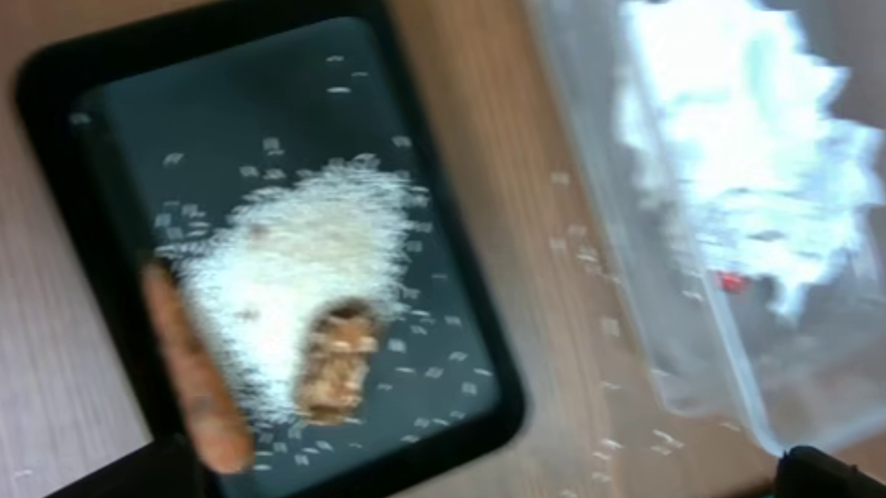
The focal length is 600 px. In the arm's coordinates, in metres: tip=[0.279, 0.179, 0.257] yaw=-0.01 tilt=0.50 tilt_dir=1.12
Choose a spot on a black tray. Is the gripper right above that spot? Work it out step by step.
Black tray: at (198, 82)
Going straight down, the gripper lands at: (387, 310)
Offset right in the picture ≈ -0.104 m
Offset up in the picture ≈ 0.127 m
Picture right, in the arm's axes = (cos(yaw), sin(yaw)) = (cos(-0.01), sin(-0.01)) = (1.000, -0.010)
Picture up, in the arm's axes = (-sin(yaw), cos(yaw)) = (0.010, 1.000)
Move = offset right × picture right + offset up × picture up = -0.104 × (1.000, -0.010) + 0.127 × (0.010, 1.000) = (-0.103, 0.128) m
New position = tip + move = (0.279, 0.179) + (-0.103, 0.128) = (0.176, 0.307) m
Length of the move = √((-0.103)² + 0.128²) = 0.164 m
Lined up (within 0.02 m)? 0.164 ≥ 0.02, so no
